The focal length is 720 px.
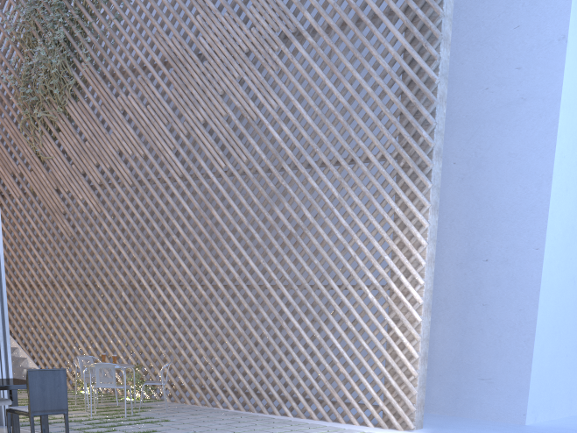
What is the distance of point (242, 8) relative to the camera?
18.7 ft

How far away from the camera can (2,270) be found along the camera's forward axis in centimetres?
439

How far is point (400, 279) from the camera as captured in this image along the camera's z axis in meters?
4.74

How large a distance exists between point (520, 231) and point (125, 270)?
3077 mm

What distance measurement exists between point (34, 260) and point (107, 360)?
123cm

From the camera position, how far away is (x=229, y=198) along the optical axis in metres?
5.63

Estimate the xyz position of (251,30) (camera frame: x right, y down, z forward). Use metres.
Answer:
(-0.23, -1.12, 5.65)

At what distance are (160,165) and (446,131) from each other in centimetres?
216

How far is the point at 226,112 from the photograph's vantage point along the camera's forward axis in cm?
574

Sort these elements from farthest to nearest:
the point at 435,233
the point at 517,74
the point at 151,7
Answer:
the point at 151,7 → the point at 517,74 → the point at 435,233

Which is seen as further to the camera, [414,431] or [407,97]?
[407,97]

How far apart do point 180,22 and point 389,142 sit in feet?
6.29

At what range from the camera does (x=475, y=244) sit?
556cm

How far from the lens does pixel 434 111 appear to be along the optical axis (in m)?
4.87

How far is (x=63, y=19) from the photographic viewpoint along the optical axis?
6888 mm

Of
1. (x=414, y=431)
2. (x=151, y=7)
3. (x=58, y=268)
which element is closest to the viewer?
(x=414, y=431)

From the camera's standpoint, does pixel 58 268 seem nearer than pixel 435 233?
No

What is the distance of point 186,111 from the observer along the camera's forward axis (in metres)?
5.94

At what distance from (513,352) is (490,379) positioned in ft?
0.84

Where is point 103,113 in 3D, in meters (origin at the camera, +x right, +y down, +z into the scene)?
(-1.44, -0.72, 6.48)

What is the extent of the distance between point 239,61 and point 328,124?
87cm

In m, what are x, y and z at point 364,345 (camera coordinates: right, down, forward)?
(0.50, 0.80, 4.81)

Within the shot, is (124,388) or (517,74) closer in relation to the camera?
(124,388)
